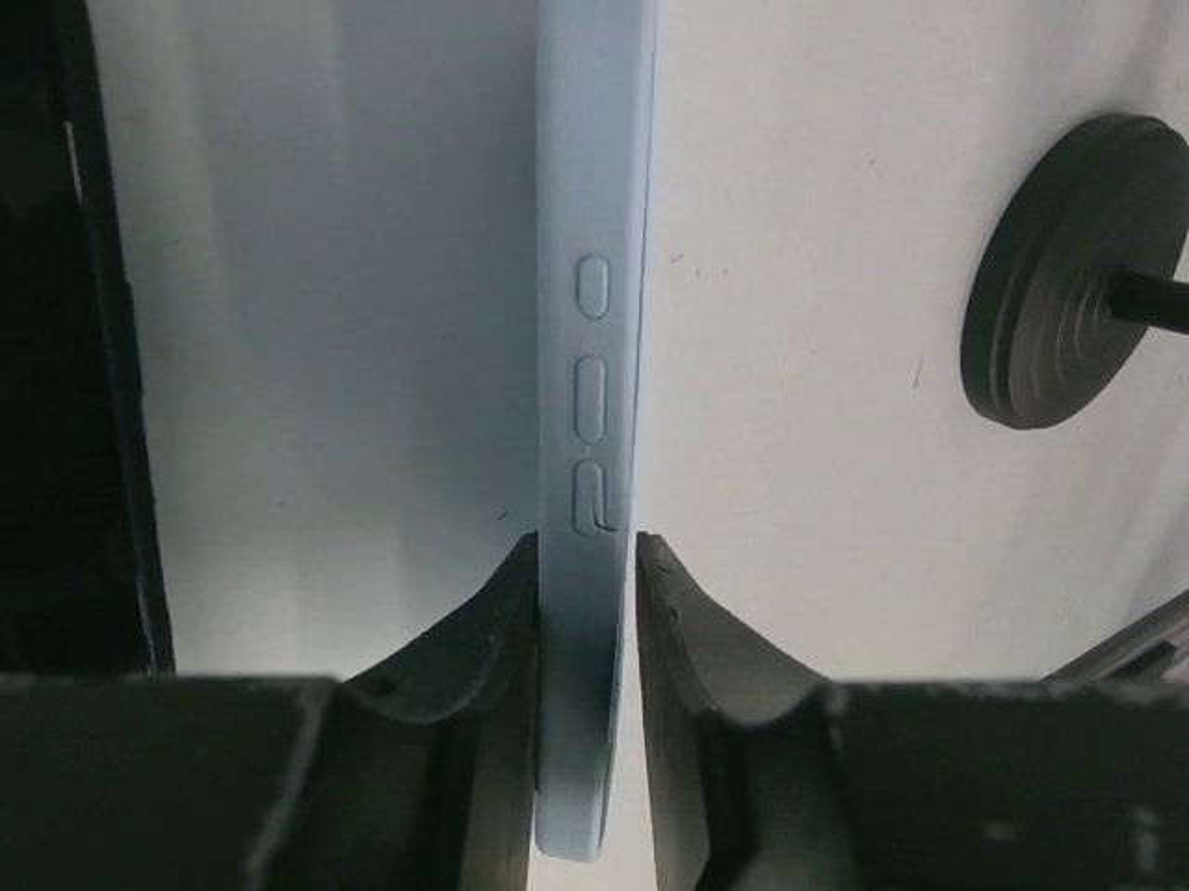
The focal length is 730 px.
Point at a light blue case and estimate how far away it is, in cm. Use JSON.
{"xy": [597, 41], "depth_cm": 8.4}
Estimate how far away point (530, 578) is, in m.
0.120
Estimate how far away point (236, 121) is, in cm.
11.5
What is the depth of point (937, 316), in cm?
24.1
